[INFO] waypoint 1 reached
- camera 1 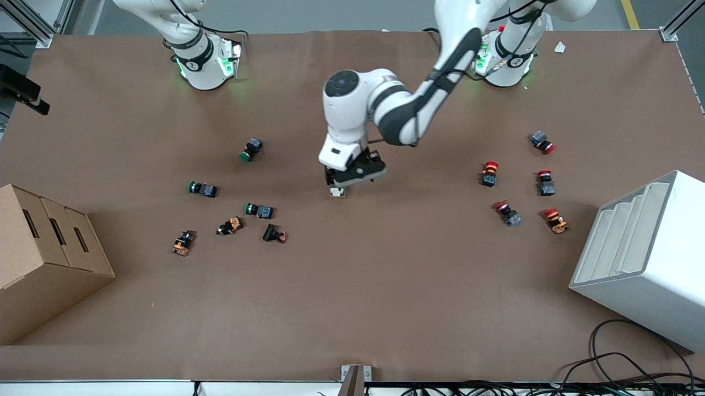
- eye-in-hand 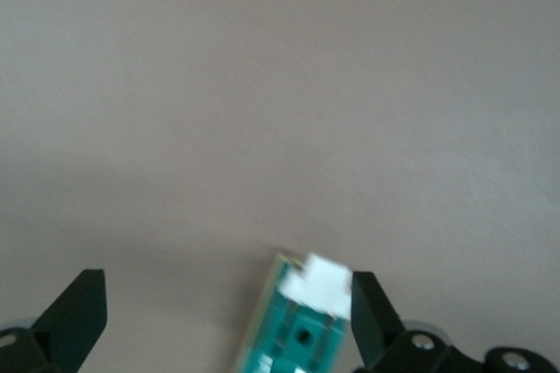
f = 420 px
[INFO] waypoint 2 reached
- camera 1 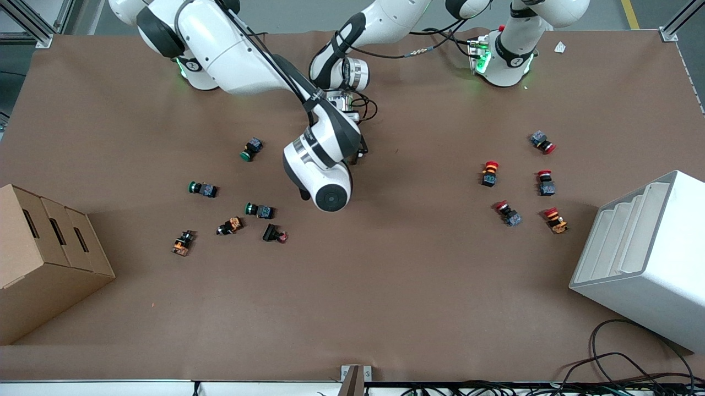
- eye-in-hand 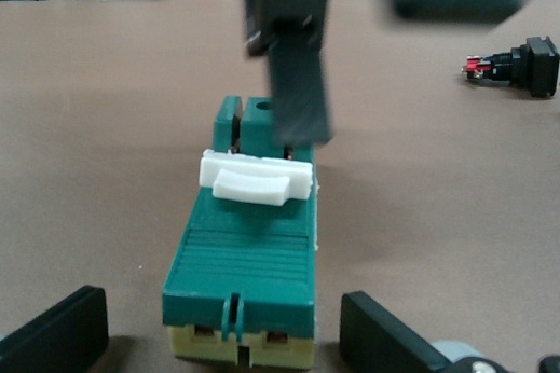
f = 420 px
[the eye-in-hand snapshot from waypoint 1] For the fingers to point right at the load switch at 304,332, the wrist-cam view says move down.
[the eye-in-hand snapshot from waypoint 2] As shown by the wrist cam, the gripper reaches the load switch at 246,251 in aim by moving up.
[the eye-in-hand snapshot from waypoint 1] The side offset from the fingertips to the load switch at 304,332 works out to 3.8 centimetres to the right.
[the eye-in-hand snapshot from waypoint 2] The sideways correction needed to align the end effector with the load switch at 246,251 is 0.8 centimetres to the right.
